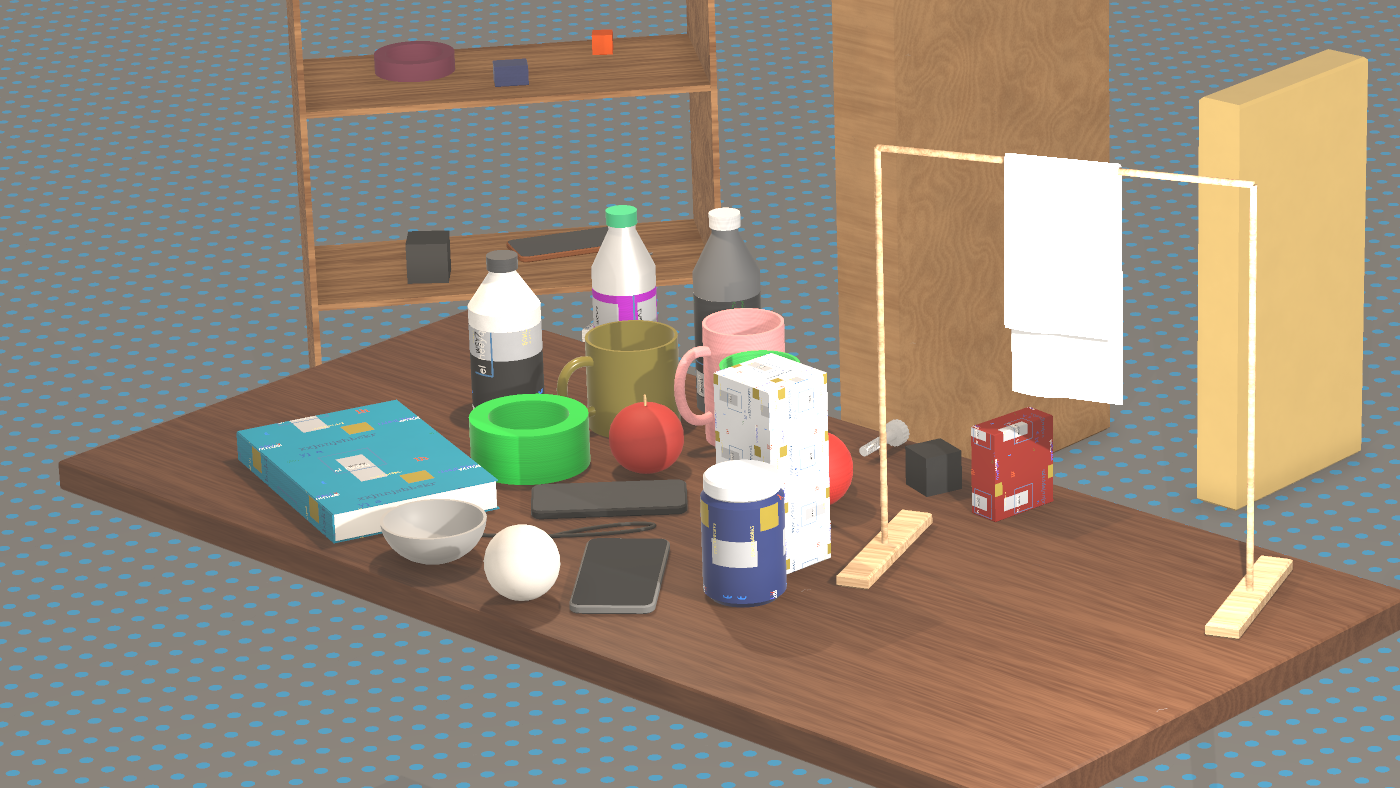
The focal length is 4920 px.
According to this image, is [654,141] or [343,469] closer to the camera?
[343,469]

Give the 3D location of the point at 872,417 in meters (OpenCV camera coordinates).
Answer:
(0.219, 0.030, 6.253)

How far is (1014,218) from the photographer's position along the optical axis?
4.193 m

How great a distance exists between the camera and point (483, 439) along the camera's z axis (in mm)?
4550

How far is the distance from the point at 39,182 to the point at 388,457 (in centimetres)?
325.1

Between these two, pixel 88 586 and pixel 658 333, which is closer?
pixel 658 333

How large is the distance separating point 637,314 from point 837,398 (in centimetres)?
200.9

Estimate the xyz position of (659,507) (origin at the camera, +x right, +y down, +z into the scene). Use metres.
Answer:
(-0.037, 0.103, 4.465)

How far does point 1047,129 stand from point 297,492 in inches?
80.03

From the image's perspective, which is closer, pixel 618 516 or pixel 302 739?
pixel 618 516

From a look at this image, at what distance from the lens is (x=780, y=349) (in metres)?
4.596

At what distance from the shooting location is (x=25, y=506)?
6413 millimetres

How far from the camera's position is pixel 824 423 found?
14.148 feet

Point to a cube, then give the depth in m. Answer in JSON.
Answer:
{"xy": [933, 467], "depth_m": 4.482}

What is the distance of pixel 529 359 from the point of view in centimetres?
466.7

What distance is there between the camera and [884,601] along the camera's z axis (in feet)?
13.996

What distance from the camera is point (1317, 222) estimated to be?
6252 millimetres

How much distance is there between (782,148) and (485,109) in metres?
0.540
